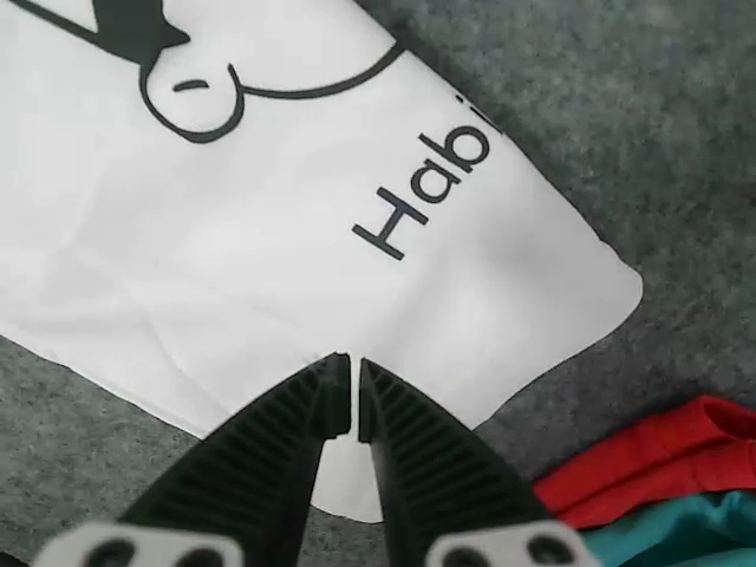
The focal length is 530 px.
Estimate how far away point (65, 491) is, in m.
0.22
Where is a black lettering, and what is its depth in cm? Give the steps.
Pixel: (431, 165)
Edge pixels: (418, 170), (447, 195)
Apparent size = √((447 − 418)² + (195 − 170)²) = 38 px
Physical size ≈ 1.2 cm
Distance from the camera = focal length × physical size / apparent size = 530 × 1.2 / 38 = 16.7 cm
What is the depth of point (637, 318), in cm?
18.5
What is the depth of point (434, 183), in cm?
16.2
